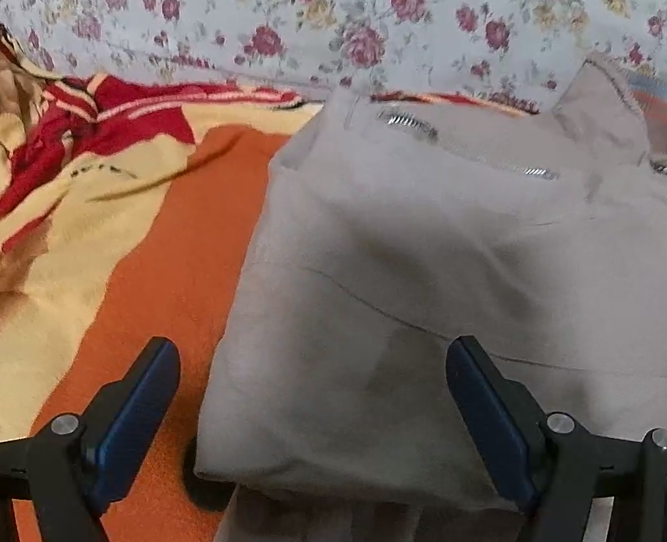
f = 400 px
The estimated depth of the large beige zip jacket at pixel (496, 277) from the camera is 15 cm.
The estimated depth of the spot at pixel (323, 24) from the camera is 25 cm.
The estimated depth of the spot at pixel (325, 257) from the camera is 14 cm.
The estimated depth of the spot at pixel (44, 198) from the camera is 23 cm.
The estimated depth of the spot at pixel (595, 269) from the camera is 15 cm.
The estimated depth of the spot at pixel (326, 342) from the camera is 12 cm.
